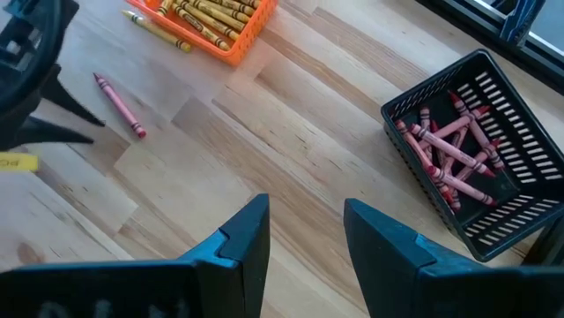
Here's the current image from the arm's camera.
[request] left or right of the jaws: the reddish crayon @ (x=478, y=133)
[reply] Right
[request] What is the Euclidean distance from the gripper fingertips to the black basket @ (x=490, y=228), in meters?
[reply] 0.240m
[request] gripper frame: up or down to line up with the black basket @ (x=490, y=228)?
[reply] Down
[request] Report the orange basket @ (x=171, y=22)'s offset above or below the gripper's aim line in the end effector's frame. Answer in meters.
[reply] 0.085m up
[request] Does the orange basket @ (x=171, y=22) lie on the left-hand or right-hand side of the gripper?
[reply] Left
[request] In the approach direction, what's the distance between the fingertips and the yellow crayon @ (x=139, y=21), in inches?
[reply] 10.3in
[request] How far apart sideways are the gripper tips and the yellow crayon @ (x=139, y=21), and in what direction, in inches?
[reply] 7.0in to the left
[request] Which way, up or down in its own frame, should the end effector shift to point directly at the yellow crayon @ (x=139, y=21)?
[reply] Up
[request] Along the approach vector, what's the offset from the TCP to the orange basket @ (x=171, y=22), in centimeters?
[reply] 22.5cm
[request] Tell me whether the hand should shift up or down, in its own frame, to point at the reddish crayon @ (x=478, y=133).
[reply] Down
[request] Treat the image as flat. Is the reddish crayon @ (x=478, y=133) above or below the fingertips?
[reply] Above
